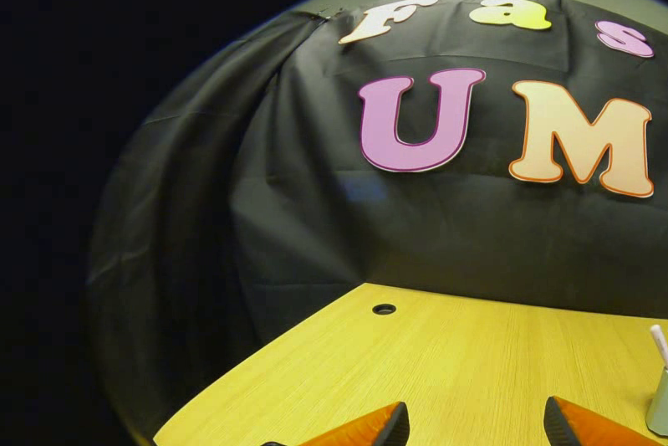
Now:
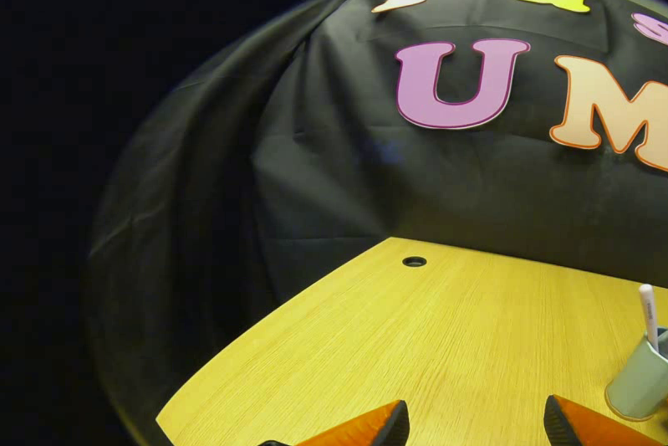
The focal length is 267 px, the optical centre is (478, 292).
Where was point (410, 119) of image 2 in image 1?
[373, 162]
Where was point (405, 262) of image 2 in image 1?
[375, 310]
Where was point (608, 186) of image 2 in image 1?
[573, 219]
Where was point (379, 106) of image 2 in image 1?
[345, 148]
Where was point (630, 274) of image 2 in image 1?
[603, 308]
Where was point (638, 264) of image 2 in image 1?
[609, 297]
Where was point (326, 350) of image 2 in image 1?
[295, 397]
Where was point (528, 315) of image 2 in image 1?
[493, 360]
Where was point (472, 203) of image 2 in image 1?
[438, 247]
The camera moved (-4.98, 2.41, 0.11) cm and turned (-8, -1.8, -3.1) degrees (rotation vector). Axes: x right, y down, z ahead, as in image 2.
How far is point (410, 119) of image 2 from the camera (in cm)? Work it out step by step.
In image 1: (373, 162)
Lens distortion: too large to triangulate
Estimated depth ≈ 45.2 cm
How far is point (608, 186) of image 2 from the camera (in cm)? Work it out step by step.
In image 1: (573, 219)
Lens distortion: too large to triangulate
Estimated depth ≈ 48.0 cm
